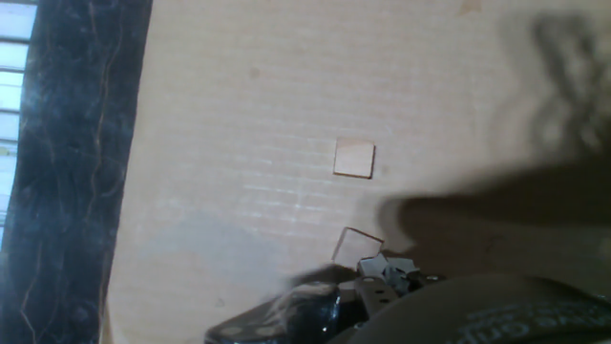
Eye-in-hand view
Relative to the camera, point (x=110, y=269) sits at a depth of 26.4 centimeters.
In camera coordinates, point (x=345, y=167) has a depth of 23.4 centimeters.
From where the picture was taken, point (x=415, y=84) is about 25.3 centimeters away.
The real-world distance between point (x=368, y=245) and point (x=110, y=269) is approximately 15.7 centimeters.
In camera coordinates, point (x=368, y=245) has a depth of 23.9 centimeters.
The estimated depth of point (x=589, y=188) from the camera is 24.8 centimeters.
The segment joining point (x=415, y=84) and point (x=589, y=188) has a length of 11.5 centimeters.
